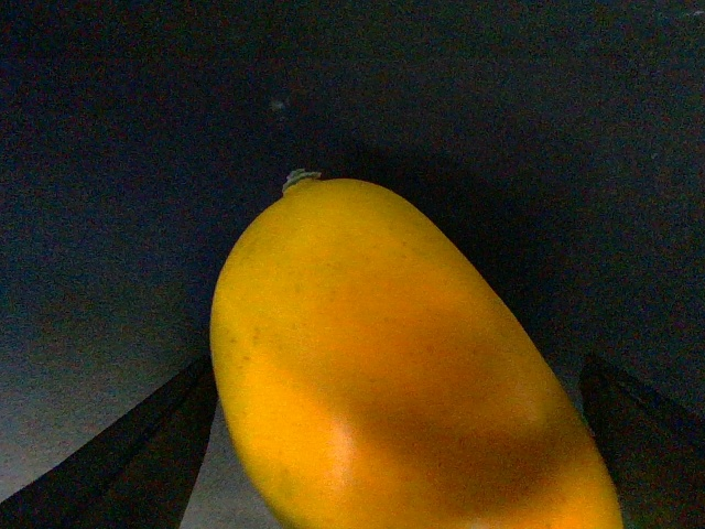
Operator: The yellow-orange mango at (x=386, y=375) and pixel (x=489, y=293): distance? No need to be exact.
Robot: 1 in
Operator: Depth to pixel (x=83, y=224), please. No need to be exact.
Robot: 4 in
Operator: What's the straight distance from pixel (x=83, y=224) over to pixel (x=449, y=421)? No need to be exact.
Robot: 4 in
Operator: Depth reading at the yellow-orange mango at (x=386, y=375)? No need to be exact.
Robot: 3 in
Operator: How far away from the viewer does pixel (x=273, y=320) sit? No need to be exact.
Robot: 3 in
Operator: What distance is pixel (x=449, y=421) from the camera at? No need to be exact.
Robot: 3 in
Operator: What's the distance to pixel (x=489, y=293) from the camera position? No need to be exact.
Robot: 3 in
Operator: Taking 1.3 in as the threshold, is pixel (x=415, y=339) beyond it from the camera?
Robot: yep
